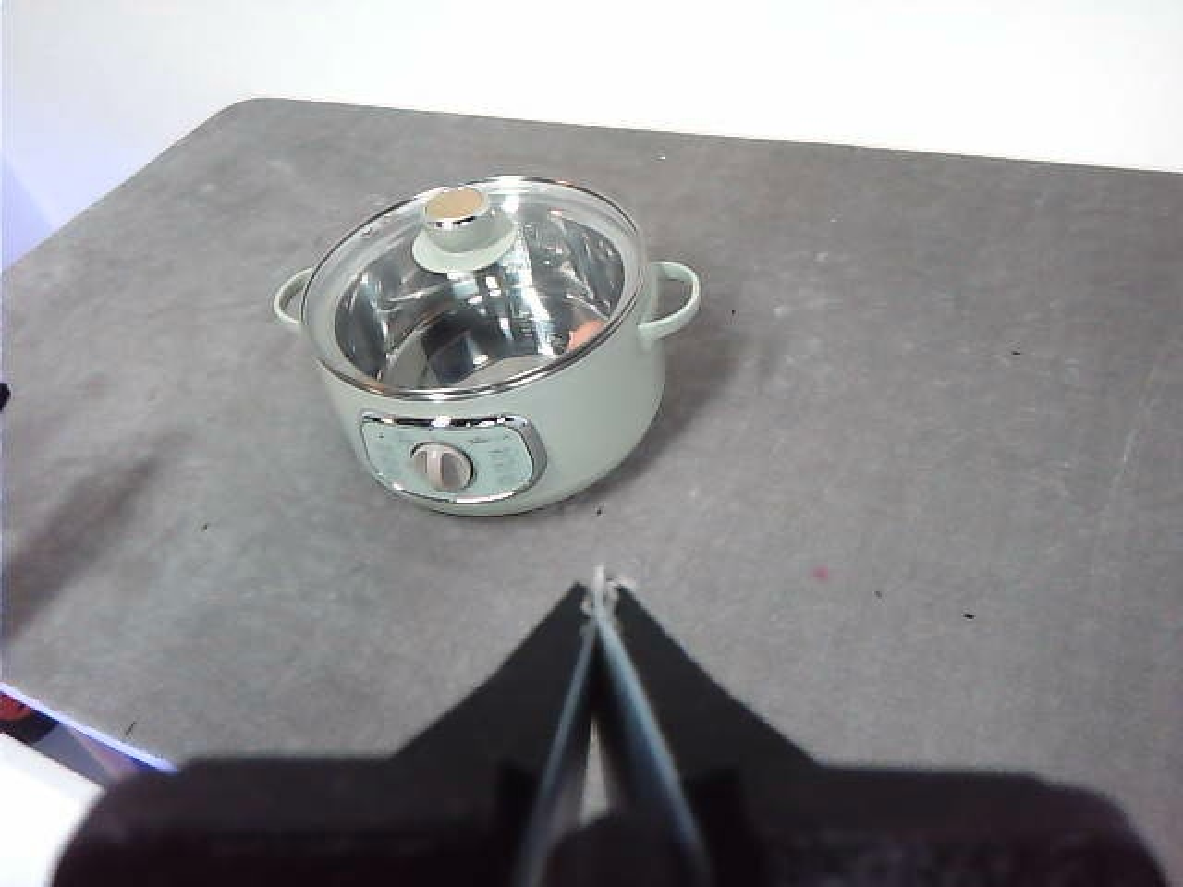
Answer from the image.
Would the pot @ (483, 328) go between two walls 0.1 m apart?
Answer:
nope
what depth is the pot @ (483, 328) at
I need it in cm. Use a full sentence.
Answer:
Seen from the camera, the pot @ (483, 328) lies at a depth of 67.9 cm.
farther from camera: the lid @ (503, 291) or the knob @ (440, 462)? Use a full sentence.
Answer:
Of the lid @ (503, 291) and the knob @ (440, 462), the camera is farther from the lid.
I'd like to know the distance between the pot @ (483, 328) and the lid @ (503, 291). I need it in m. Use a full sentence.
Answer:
The lid @ (503, 291) lies at a distance from the pot @ (483, 328) of about 0.037 m.
